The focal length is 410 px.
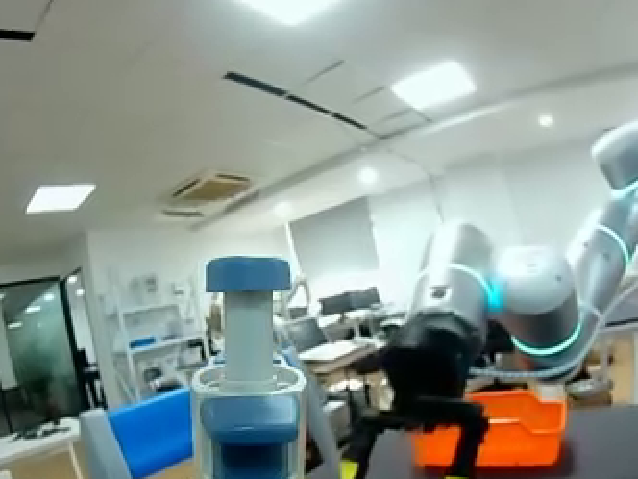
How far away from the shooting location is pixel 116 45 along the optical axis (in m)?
1.83

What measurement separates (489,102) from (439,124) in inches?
22.60

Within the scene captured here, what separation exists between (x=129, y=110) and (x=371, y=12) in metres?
1.69

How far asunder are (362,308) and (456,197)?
215.2 cm

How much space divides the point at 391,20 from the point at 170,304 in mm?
4204

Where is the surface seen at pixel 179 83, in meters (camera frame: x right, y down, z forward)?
(-0.843, -1.059, 2.432)

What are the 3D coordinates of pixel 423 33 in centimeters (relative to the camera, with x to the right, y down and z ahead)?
(74.2, -141.0, 245.1)

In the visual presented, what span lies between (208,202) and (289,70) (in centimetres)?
277.3

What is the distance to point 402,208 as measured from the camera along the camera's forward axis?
18.888 feet

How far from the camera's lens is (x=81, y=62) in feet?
6.05

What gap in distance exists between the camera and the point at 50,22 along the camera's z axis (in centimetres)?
145.0

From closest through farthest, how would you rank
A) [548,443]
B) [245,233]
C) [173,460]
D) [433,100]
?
[173,460] → [548,443] → [433,100] → [245,233]

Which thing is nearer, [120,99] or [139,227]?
[120,99]

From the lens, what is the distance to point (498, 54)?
9.103 feet

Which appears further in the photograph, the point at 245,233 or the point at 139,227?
the point at 245,233

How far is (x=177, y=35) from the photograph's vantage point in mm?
1965

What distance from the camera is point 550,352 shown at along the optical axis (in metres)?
0.43

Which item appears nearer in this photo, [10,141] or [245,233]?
[10,141]

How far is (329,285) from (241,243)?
5.038ft

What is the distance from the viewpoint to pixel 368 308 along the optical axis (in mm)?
5904

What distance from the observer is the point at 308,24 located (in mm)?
2185

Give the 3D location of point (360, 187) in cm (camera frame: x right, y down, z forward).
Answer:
(57.8, -72.6, 562.2)

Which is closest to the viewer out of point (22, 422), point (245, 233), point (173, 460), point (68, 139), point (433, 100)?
point (173, 460)
